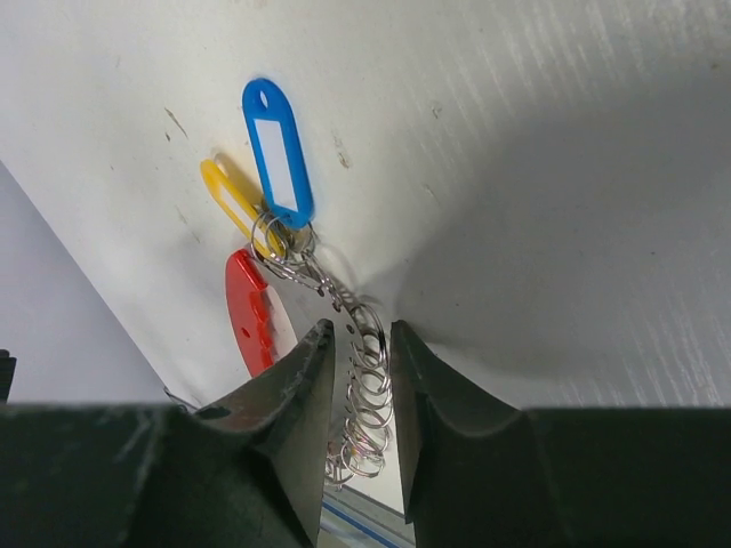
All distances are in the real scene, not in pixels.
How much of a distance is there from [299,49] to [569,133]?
71mm

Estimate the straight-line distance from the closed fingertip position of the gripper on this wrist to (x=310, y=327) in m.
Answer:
0.05

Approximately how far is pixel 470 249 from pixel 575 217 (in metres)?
0.03

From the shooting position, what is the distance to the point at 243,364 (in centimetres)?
31.6

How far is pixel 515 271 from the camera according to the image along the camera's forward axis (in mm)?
104

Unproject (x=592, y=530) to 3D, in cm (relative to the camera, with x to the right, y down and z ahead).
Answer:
(1.5, 1.7, 2.9)

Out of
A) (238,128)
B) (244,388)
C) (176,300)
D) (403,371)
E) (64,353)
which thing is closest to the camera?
(244,388)

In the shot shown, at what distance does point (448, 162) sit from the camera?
0.10 m

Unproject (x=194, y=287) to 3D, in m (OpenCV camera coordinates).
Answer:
(-0.114, 0.007, 0.294)

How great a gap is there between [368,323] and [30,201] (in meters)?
0.75

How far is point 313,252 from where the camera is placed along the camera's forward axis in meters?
0.16

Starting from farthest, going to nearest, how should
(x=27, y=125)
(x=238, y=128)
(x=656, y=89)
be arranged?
(x=27, y=125) → (x=238, y=128) → (x=656, y=89)

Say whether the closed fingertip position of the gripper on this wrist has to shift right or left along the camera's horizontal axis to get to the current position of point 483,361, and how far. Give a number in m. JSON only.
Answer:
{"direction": "right", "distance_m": 0.035}

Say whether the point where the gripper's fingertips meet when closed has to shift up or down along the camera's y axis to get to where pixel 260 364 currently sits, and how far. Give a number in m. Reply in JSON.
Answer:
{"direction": "down", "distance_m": 0.031}

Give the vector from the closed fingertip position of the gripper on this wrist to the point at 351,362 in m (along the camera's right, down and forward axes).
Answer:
(-0.005, 0.017, 0.030)

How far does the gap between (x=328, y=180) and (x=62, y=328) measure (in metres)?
0.74

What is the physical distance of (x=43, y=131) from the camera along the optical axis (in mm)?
353

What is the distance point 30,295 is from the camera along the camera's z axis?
67.7 cm

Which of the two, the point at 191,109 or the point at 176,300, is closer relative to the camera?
the point at 191,109

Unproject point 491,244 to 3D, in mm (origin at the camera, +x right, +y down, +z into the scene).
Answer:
(29, -8, 105)

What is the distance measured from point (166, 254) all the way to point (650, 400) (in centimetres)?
28.6

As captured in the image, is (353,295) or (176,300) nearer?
(353,295)

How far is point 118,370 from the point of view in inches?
29.05

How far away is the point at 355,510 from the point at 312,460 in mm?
273

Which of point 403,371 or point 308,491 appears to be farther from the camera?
point 403,371

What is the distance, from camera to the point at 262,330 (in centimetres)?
22.4

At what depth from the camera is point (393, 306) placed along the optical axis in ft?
0.48
